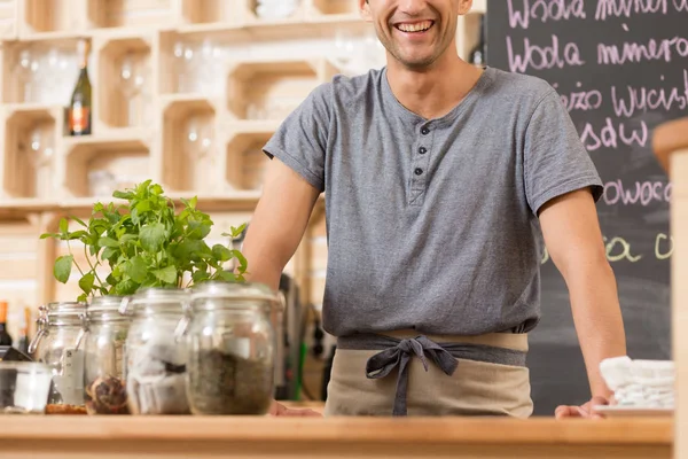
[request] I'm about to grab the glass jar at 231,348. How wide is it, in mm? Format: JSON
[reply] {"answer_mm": 116}
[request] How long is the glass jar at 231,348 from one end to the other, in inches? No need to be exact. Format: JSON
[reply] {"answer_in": 7}
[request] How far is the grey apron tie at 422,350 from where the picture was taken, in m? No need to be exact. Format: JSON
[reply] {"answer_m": 2.81}
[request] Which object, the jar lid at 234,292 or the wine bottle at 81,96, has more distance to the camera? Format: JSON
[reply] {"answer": "wine bottle"}
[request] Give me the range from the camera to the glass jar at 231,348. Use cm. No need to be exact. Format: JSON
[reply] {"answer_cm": 212}
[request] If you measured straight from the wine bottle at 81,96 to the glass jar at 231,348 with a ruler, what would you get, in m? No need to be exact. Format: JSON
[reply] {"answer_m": 3.04}
